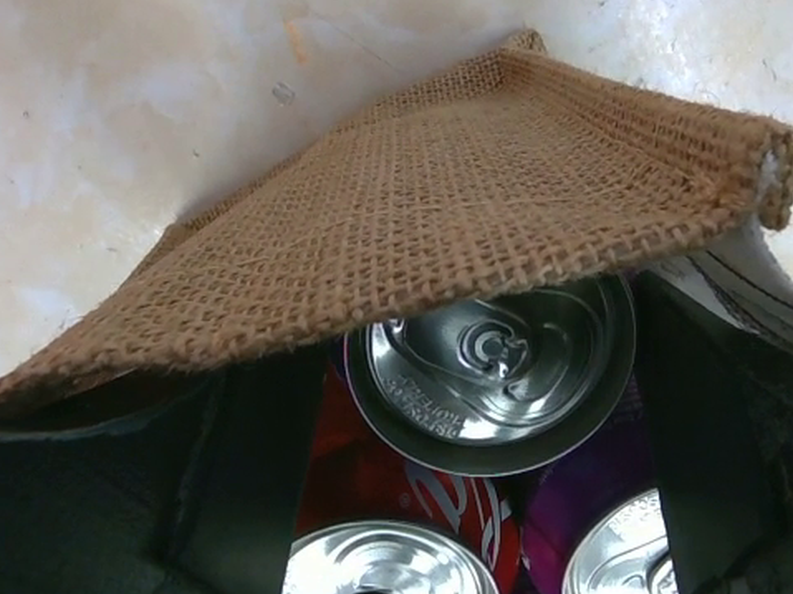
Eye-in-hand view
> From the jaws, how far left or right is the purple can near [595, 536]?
24 mm to the right
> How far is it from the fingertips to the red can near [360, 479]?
48 mm
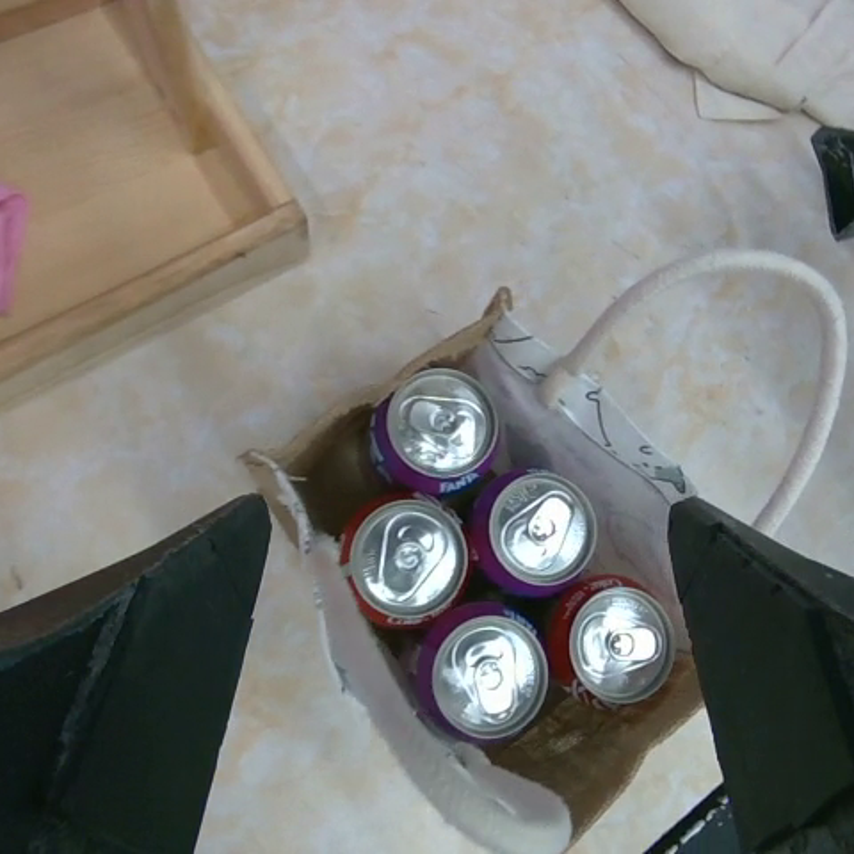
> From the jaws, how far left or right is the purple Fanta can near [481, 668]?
6 mm to the right
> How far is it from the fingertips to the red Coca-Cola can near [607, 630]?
209 mm
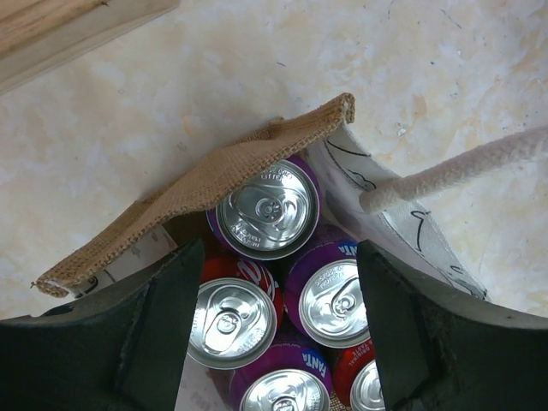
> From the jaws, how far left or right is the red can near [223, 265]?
31 mm to the left
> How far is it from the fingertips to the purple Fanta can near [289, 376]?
90 mm
